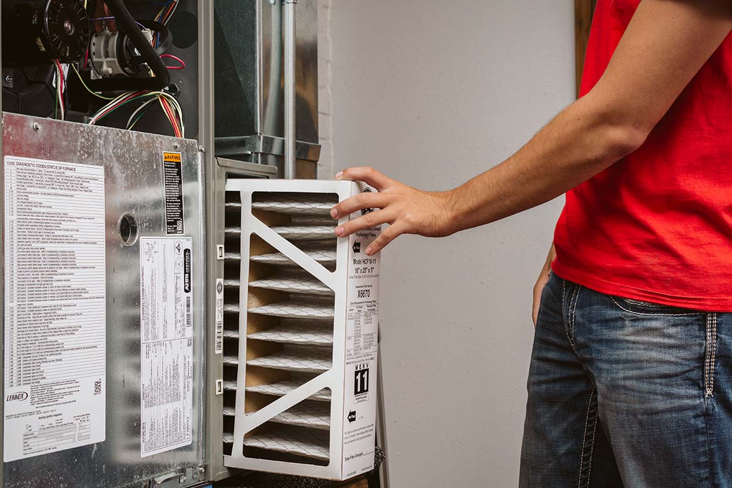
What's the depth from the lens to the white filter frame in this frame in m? 1.39
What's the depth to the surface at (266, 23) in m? 1.68
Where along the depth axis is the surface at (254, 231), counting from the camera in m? 1.45
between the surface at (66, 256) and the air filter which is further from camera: air filter
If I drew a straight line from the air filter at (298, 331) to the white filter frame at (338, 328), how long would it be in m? 0.10
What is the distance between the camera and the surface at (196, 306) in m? 1.41
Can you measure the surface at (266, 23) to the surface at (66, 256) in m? 0.61
